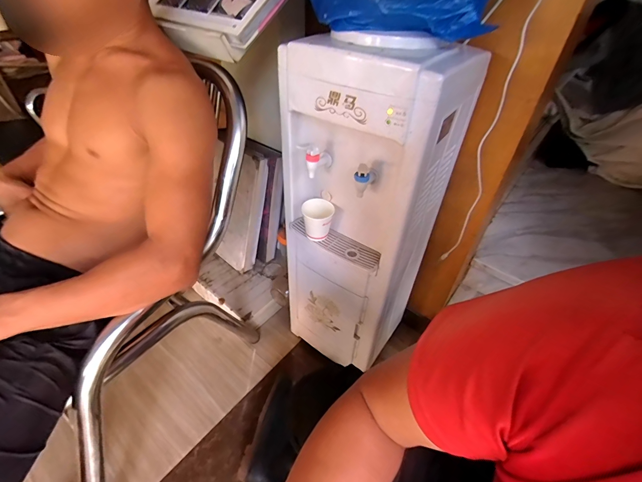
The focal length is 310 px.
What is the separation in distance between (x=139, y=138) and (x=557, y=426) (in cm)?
59.0

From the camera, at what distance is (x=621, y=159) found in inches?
68.33

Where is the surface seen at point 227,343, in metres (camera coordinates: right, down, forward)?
(-0.311, 0.341, 1.032)

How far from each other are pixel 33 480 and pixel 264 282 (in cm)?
75.3

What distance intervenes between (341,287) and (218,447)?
1.727 feet

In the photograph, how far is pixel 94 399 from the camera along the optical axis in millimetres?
480

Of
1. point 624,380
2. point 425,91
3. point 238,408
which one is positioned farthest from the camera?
point 238,408

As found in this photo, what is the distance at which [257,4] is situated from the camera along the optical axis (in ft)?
1.629

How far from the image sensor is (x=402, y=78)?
40.9 centimetres

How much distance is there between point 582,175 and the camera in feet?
5.769

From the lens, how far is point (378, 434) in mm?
327

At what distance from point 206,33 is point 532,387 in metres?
0.625

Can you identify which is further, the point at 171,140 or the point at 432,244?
the point at 432,244

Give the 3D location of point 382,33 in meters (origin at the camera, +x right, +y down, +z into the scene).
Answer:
(0.089, -0.301, 0.451)

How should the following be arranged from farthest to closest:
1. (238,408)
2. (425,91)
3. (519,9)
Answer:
(238,408) → (519,9) → (425,91)

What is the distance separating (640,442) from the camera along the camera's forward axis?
0.493 feet

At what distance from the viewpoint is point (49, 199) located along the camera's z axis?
1.767 feet

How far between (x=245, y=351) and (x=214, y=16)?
0.891m

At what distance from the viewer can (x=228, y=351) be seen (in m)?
1.013

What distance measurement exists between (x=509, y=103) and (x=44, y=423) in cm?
92.3

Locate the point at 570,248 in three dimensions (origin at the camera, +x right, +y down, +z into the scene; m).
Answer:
(0.914, 0.026, 1.135)

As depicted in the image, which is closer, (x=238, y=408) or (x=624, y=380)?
(x=624, y=380)

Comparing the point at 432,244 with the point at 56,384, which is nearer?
the point at 56,384
